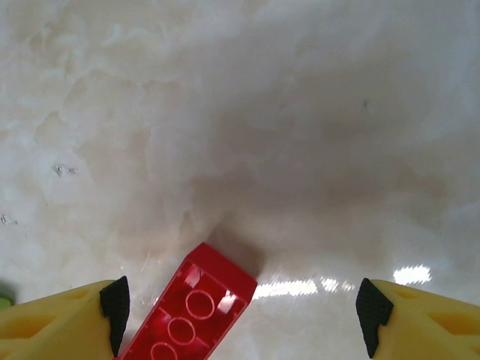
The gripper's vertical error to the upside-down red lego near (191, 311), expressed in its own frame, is 1.2 inches down.
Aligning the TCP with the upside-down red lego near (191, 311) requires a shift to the left.
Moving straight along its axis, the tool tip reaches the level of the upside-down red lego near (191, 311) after 0.8 inches.
